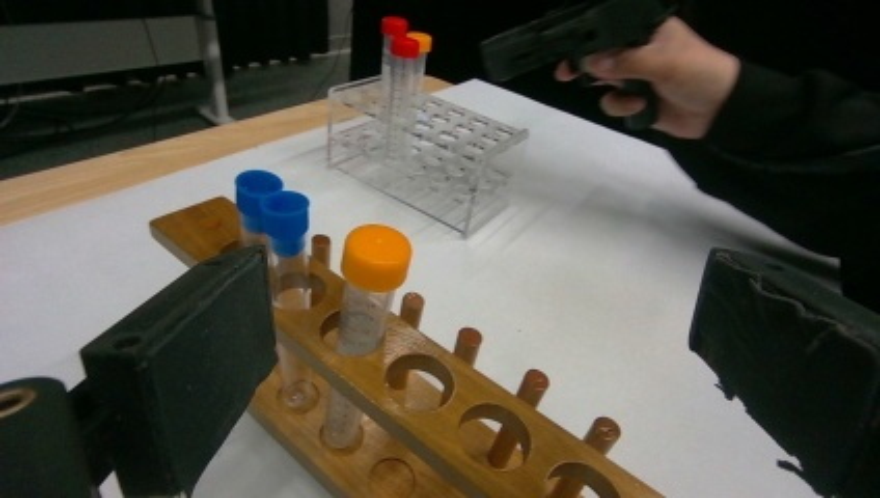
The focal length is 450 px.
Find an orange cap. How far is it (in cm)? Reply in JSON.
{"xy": [376, 254], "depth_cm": 13.4}
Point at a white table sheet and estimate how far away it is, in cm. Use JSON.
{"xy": [573, 277], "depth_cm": 34.6}
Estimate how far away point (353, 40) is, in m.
1.524
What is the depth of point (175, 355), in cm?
6.2
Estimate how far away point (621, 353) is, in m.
0.290
